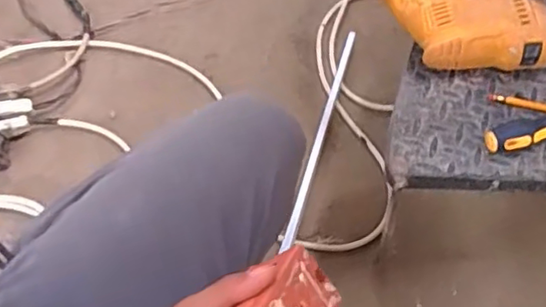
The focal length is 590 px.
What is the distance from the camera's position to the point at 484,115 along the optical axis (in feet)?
2.01

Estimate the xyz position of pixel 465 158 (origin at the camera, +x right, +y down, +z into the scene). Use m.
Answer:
(0.202, 0.005, 0.590)

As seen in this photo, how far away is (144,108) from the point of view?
95.6cm

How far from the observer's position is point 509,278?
76.1cm

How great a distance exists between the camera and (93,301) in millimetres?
505

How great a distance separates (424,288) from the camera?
77.2cm

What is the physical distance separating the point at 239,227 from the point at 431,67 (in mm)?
277

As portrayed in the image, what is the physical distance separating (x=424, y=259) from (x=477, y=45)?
32.2 cm

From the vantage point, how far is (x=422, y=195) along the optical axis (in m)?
0.81

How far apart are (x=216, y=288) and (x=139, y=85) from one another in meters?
0.65

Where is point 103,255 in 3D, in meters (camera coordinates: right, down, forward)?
(-0.134, 0.084, 0.518)

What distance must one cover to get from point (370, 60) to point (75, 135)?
462mm

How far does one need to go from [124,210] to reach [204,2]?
58.1 centimetres

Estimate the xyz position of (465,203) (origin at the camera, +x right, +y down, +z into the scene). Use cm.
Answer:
(27.4, 7.1, 79.8)

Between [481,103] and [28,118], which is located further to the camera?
[28,118]

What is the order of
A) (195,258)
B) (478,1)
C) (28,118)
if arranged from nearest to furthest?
1. (195,258)
2. (478,1)
3. (28,118)

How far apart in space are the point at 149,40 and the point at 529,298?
70.4cm

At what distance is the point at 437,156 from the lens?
1.946ft

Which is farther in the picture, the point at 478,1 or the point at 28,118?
the point at 28,118

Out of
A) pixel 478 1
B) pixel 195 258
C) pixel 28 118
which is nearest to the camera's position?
pixel 195 258

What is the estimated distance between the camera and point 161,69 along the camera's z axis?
984 millimetres

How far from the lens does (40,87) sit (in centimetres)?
94.8
